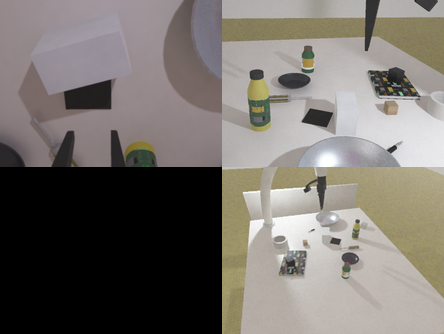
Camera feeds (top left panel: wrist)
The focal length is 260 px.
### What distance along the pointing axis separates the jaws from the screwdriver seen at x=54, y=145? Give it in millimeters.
Approximately 204 mm.

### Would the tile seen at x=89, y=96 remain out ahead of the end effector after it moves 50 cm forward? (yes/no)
No.

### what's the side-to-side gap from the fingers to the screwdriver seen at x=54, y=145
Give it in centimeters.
Left 7.7 cm.

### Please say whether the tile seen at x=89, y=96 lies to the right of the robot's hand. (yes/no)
No.

